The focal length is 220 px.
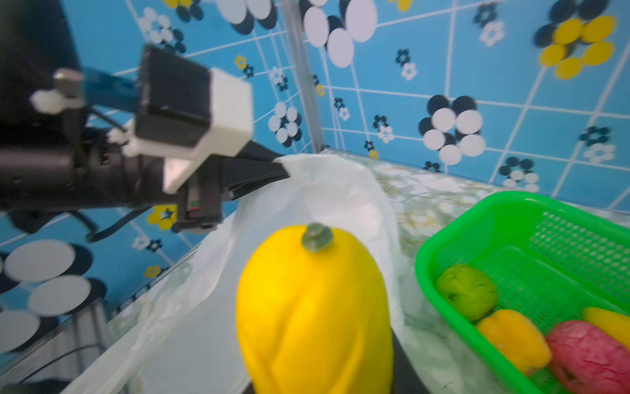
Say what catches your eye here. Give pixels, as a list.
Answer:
- yellow fruit (313, 314)

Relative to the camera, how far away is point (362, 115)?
0.704 metres

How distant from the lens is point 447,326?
1.075ft

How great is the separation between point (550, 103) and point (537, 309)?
0.355 meters

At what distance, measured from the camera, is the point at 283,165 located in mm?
209

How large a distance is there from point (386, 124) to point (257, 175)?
557mm

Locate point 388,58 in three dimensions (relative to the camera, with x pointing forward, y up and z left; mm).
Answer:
(564, 319, -144)

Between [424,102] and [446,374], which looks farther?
[424,102]

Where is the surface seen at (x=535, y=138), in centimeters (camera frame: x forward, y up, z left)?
(46.1, 10.4, -42.4)

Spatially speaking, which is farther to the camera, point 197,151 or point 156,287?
point 156,287

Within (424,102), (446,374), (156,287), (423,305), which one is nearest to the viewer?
(446,374)

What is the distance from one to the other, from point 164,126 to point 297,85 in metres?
0.723

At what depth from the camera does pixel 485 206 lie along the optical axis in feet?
1.208

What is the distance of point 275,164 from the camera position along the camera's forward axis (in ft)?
0.668

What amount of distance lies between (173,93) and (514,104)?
23.06 inches

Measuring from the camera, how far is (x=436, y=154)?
0.615m

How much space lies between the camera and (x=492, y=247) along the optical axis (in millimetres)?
407

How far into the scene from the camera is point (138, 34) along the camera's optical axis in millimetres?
430
